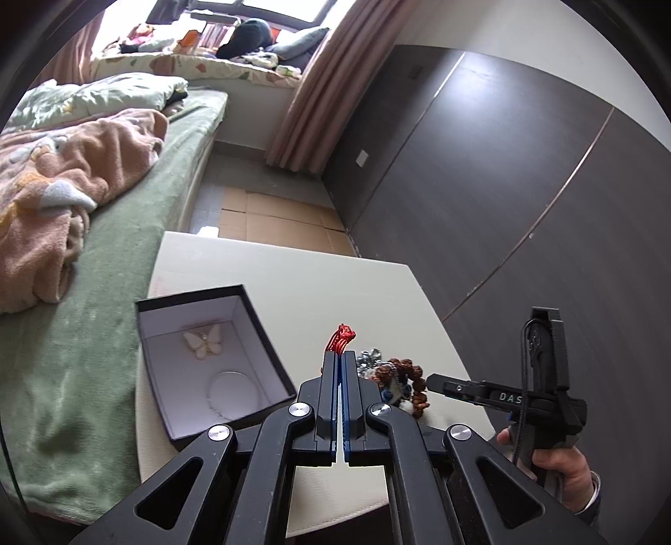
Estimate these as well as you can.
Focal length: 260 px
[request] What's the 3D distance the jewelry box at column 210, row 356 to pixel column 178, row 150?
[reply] roughly 0.526 m
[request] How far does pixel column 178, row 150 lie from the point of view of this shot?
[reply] Roughly 0.456 m from the viewpoint.
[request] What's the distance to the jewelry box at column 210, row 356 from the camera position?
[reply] Close to 0.222 m.
